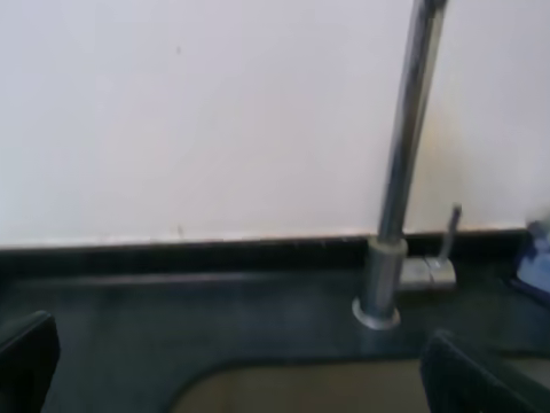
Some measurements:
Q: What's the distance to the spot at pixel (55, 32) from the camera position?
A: Its depth is about 378 mm.
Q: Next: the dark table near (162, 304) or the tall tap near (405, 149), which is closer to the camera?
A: It's the tall tap.
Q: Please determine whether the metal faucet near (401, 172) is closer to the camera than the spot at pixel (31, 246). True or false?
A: True.
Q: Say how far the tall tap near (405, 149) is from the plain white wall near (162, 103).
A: It comes to 263 mm.
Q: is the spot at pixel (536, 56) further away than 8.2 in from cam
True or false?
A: True.
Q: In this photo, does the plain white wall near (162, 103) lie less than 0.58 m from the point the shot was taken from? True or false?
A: True.
